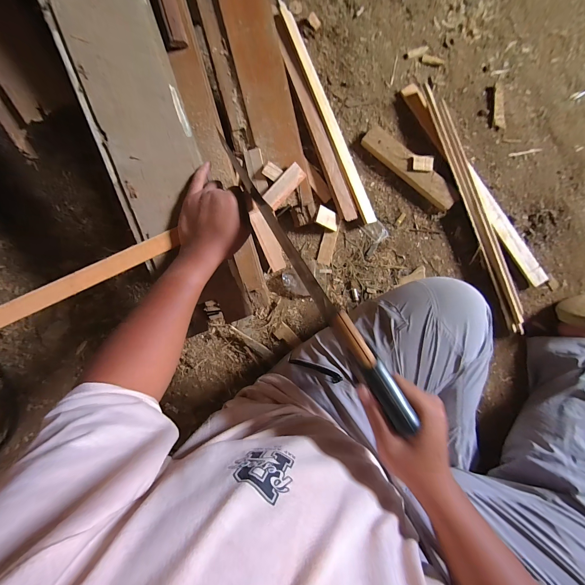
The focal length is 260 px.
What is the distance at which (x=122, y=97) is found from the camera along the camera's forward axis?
1.217 feet

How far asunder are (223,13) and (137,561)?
0.731m

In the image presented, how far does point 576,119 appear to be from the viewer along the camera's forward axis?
2.028 ft

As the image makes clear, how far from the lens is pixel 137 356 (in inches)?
12.95

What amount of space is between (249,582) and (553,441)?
613mm

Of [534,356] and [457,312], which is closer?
[457,312]

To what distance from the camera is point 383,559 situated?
225mm

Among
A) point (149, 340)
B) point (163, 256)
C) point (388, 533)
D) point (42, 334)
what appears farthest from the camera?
point (42, 334)

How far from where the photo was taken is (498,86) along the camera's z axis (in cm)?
61.7

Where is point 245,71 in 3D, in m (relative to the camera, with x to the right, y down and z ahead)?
(-0.090, -0.418, 0.494)

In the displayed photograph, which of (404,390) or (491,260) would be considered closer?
(404,390)

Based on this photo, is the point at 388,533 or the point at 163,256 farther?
the point at 163,256

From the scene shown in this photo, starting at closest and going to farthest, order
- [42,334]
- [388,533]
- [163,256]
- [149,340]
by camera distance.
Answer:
[388,533] → [149,340] → [163,256] → [42,334]

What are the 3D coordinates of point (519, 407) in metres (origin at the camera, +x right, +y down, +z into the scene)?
(0.508, 0.258, 0.583)

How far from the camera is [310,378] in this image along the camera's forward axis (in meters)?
0.447

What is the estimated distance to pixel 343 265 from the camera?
0.609 meters

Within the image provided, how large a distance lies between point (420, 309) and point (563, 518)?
395 mm

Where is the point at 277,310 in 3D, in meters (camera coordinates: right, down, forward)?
(-0.035, 0.041, 0.597)

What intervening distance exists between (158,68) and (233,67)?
0.566 ft

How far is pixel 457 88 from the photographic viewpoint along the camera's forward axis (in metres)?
0.625

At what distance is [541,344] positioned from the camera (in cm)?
58.6

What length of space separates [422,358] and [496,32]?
0.812m

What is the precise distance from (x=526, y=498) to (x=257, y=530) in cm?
52.8
